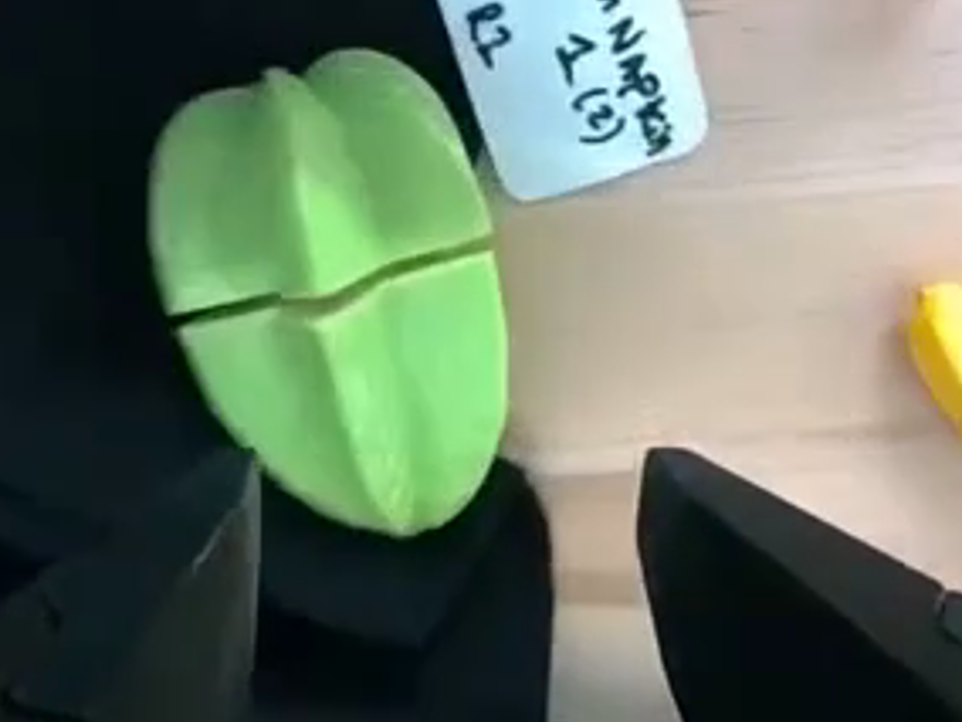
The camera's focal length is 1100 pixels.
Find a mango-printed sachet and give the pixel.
I can't tell, because I don't see any mango-printed sachet.
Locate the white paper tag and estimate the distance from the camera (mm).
<563, 25>, 176 mm
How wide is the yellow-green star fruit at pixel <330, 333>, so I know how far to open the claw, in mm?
~50 mm.
